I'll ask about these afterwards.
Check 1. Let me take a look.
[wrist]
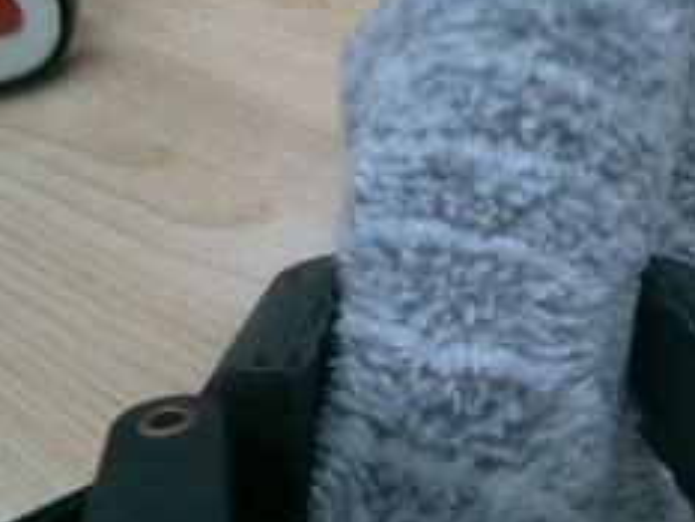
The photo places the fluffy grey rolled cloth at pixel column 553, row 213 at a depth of 0.069 meters.
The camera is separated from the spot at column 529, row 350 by 0.067 meters.
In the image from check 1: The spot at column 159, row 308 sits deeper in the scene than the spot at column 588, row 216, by 0.087 meters.
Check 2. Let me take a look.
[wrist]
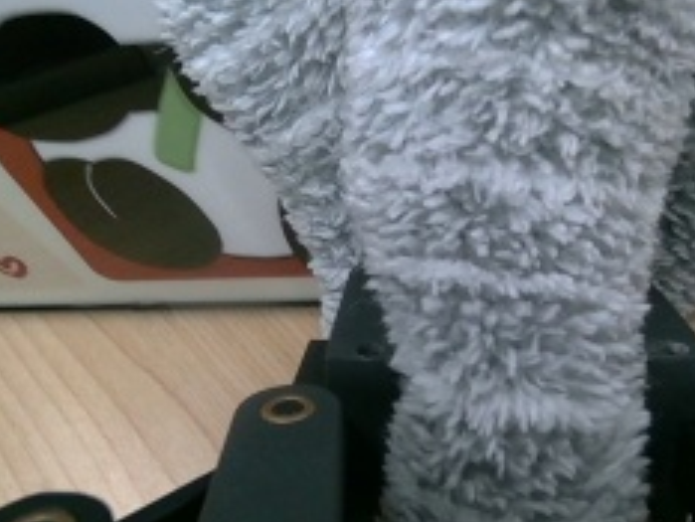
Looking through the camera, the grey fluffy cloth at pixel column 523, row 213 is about 0.067 meters away.
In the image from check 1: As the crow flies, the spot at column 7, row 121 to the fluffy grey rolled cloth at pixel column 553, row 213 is 0.167 meters.
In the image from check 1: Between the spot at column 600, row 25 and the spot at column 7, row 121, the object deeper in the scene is the spot at column 7, row 121.
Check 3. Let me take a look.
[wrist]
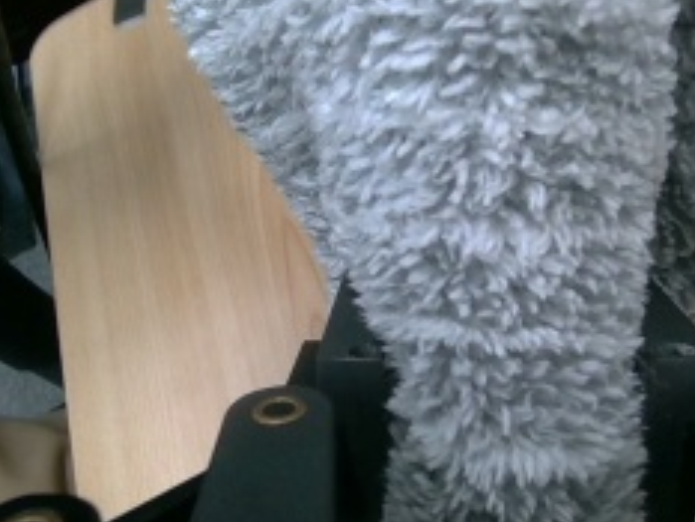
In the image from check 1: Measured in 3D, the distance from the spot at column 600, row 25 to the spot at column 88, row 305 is 0.132 meters.
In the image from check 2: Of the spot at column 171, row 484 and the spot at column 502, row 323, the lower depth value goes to the spot at column 502, row 323.
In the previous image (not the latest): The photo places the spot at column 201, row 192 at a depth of 0.151 meters.
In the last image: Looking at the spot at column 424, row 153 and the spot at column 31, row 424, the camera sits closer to the spot at column 424, row 153.
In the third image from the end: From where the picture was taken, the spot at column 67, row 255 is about 0.168 meters away.
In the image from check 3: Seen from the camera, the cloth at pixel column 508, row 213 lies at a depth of 0.068 meters.
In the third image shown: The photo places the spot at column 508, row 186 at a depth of 0.066 meters.
